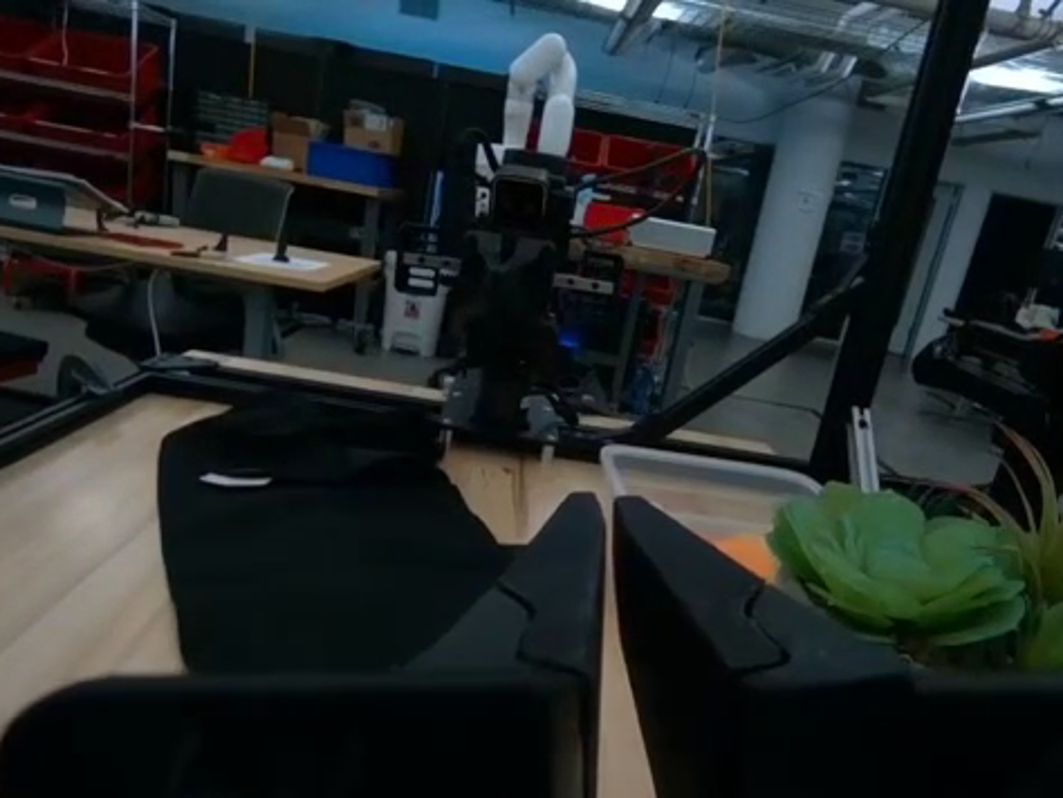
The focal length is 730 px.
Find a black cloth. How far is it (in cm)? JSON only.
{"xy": [330, 563], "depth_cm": 48.1}
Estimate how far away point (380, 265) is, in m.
2.735
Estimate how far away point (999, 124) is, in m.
4.489
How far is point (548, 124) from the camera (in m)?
2.366
